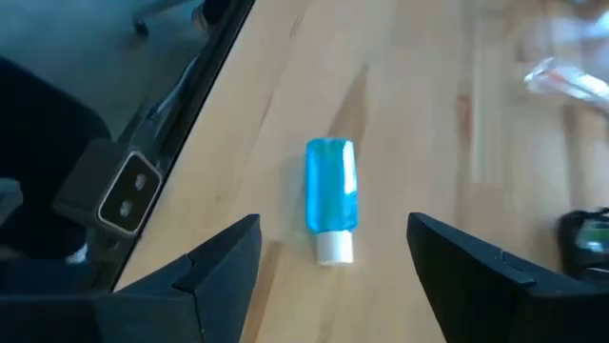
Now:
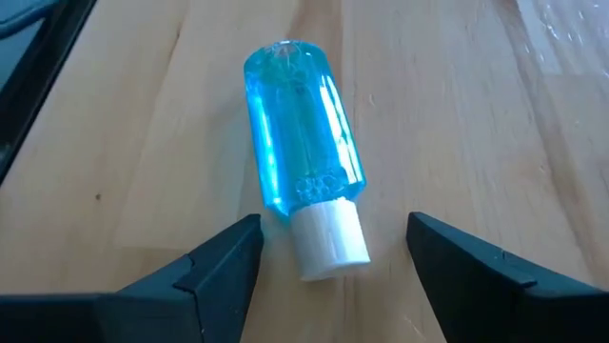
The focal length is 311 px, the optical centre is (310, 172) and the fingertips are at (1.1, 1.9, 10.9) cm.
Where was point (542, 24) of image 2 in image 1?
[482, 153]
